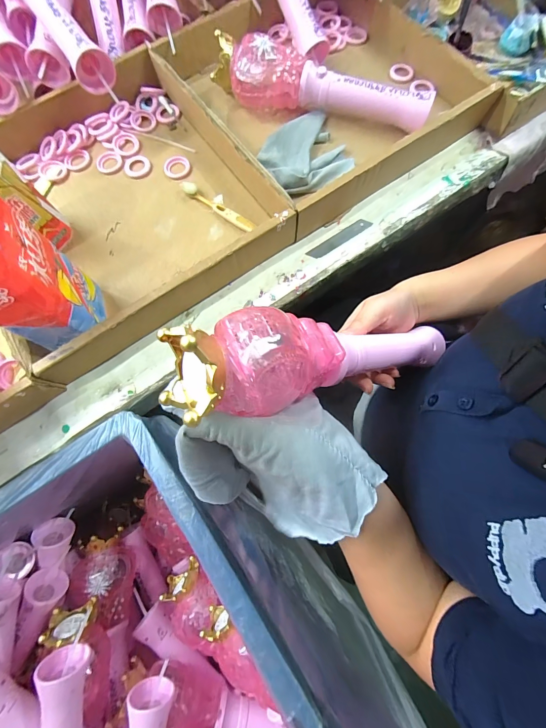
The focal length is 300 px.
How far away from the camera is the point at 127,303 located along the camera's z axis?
15.64 inches

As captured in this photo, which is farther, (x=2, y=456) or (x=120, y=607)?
(x=120, y=607)

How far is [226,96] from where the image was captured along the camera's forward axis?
485 mm

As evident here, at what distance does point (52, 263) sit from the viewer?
296 mm

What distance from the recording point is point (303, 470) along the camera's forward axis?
206mm

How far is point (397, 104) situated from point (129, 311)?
1.499ft

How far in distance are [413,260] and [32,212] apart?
0.826 m

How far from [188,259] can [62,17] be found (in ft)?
1.046

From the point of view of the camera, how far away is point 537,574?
157mm

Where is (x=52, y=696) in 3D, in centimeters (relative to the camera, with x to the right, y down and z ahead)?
(-22.4, 33.8, 31.0)

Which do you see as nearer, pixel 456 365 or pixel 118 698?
pixel 456 365

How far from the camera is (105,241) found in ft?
1.387

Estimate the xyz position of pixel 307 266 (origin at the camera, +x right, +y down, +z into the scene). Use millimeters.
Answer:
(47, -130, 408)

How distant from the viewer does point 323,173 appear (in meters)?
0.428

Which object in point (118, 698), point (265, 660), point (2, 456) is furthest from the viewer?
point (118, 698)

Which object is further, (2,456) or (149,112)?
(149,112)

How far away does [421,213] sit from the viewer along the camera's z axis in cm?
42.5

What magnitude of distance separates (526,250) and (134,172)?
522 mm

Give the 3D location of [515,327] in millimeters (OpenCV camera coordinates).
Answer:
(187, -28, 235)

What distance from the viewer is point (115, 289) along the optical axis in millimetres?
401

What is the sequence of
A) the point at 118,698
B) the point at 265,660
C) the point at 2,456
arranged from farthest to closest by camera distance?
the point at 118,698
the point at 2,456
the point at 265,660

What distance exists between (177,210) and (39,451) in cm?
35.4

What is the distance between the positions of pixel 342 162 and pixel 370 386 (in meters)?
0.335
